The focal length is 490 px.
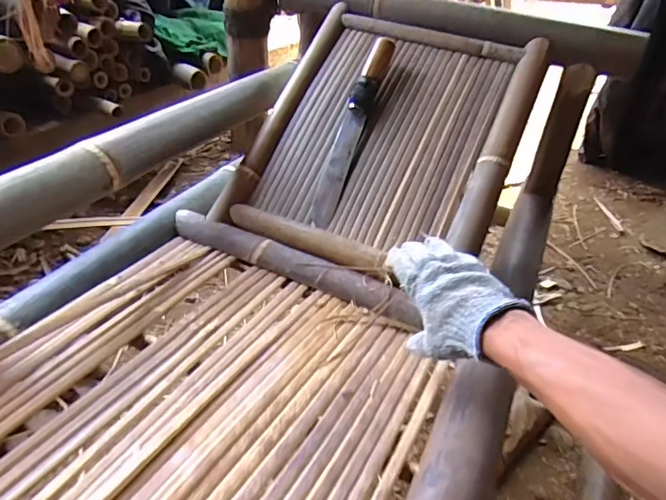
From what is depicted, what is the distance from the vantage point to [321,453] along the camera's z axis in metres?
0.477

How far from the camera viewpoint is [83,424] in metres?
0.481

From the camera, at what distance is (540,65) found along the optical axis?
78.4 cm

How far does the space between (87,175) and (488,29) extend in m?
0.658

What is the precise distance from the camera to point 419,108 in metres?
0.801

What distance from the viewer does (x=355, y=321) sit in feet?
2.076

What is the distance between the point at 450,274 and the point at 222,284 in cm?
31.7

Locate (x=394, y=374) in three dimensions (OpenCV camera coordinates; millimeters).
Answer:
(71, 143, 566)

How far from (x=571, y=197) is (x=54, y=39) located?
61.19 inches

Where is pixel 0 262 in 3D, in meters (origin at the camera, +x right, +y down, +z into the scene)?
(-0.743, 0.029, 1.102)

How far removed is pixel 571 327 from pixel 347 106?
2.415 feet

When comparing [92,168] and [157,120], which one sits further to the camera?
[157,120]

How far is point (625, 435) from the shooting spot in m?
0.307

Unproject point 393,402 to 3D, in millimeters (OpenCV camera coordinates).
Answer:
(66, 165, 532)

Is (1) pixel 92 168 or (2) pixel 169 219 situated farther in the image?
(2) pixel 169 219

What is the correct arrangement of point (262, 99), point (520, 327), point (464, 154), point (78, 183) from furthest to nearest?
1. point (262, 99)
2. point (464, 154)
3. point (78, 183)
4. point (520, 327)

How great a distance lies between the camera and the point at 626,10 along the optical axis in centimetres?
155.2

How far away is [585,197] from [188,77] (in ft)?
4.356

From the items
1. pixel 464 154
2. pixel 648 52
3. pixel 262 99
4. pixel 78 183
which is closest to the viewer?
pixel 78 183

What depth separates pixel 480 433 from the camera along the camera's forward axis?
19.23 inches

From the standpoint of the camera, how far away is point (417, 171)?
0.752 meters

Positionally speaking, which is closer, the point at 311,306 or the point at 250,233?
the point at 311,306

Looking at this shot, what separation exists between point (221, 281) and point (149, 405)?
0.215 m
